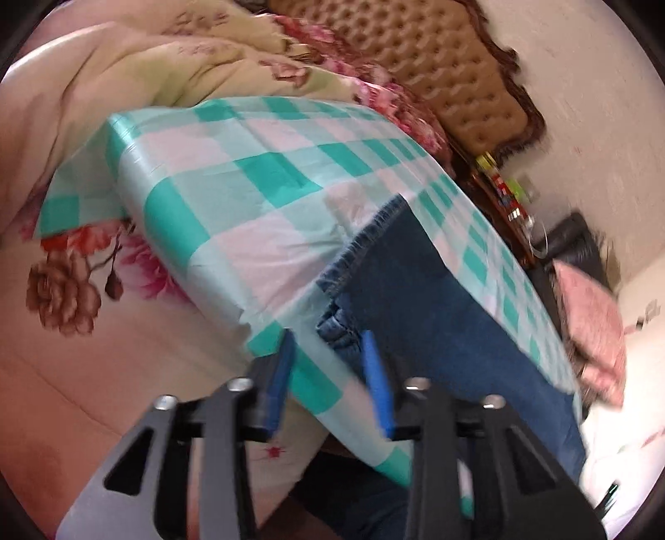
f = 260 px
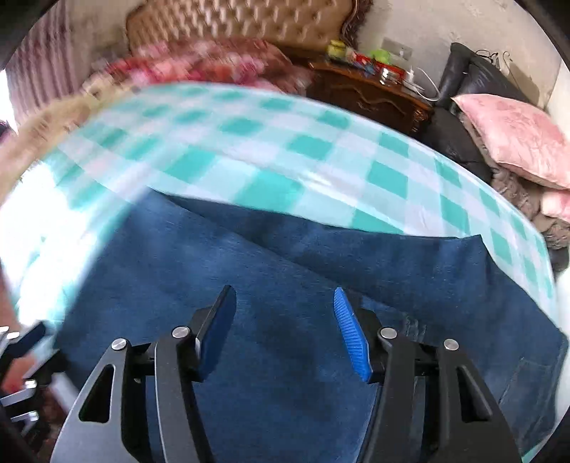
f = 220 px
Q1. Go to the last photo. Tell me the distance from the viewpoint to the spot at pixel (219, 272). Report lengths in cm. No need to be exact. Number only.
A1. 15

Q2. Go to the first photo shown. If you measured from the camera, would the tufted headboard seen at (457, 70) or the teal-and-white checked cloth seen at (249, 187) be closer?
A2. teal-and-white checked cloth

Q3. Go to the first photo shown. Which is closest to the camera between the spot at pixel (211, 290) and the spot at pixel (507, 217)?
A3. spot at pixel (211, 290)

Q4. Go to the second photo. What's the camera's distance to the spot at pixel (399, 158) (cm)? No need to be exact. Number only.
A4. 29

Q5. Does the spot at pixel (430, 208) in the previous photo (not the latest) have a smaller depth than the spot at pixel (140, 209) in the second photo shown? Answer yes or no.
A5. no

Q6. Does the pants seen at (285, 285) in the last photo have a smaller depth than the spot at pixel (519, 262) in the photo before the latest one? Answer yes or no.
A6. yes

